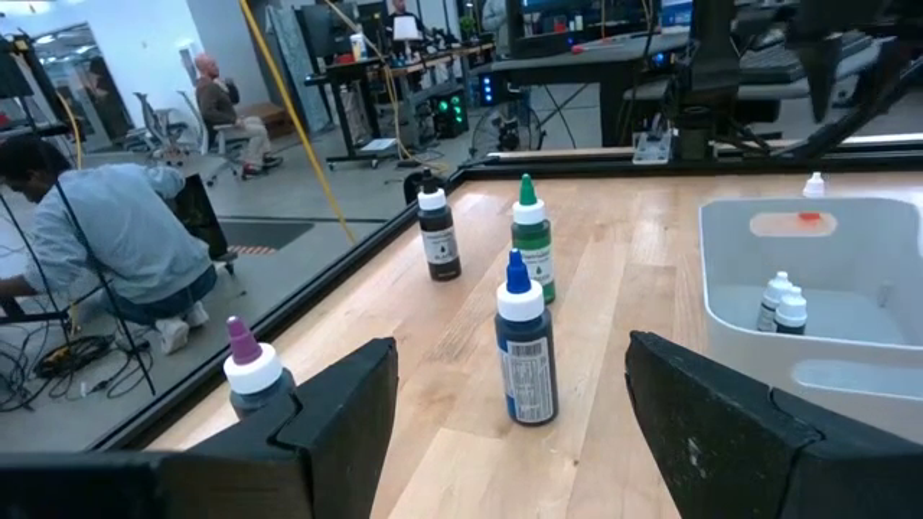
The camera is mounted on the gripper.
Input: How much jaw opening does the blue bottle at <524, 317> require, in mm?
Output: 32 mm
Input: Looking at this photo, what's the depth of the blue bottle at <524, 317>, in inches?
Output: 10.7 in
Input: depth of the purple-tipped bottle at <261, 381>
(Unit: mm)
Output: 251 mm
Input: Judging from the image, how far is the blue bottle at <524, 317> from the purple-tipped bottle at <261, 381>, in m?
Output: 0.149 m
